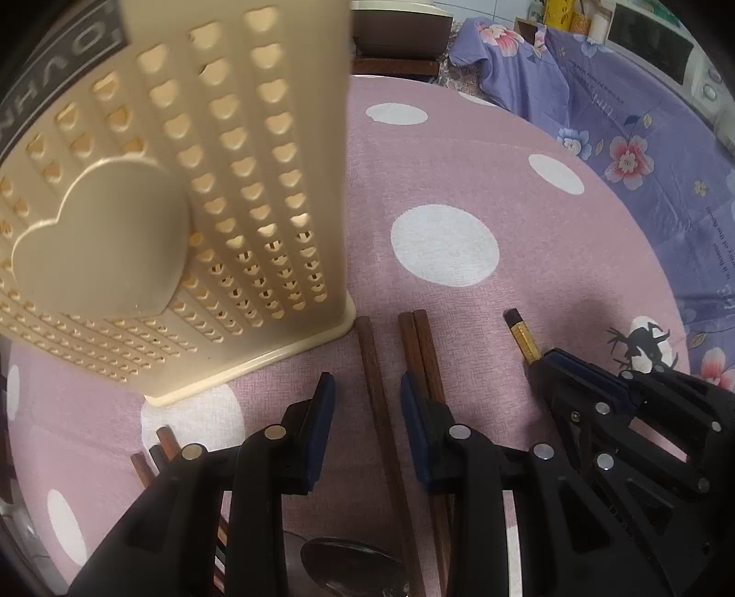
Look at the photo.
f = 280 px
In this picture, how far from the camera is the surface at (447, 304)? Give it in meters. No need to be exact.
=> 0.15 meters.
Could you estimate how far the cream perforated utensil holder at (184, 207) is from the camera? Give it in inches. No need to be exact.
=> Close to 2 inches.
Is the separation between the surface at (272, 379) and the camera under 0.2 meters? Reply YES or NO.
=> YES
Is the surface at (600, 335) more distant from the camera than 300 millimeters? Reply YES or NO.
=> NO
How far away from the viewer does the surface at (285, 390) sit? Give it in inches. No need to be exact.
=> It's 5 inches away.
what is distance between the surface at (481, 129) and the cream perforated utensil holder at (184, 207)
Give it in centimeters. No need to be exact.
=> About 32 centimeters, straight-line.
